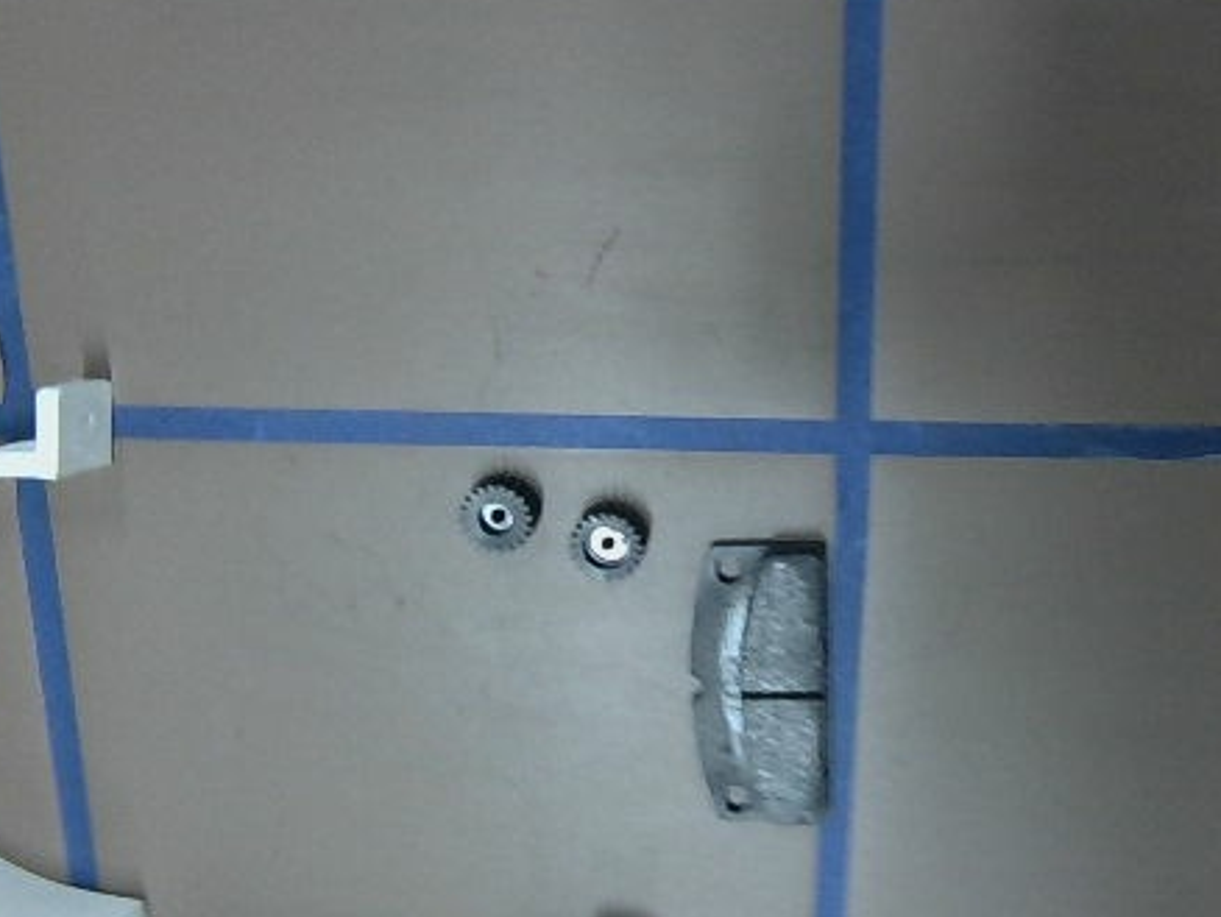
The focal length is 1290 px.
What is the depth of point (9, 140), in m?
0.355
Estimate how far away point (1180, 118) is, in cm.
33.8
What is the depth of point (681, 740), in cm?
39.6
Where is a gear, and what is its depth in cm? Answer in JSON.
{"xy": [500, 508], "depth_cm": 37.5}
